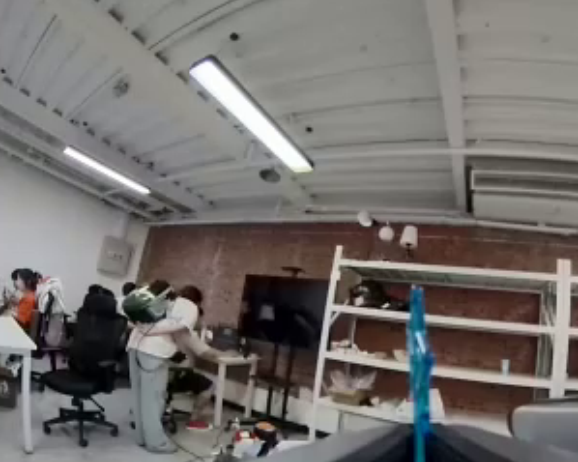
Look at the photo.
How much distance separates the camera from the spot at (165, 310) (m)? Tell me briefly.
2.40 meters or so.

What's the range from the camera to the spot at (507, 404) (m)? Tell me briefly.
Its depth is about 1.81 meters.

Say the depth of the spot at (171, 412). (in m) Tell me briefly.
2.54 meters.

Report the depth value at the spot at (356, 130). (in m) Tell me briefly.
2.48 meters or so.

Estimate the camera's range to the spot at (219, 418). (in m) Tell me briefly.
The camera is 2.85 meters from the spot at (219, 418).

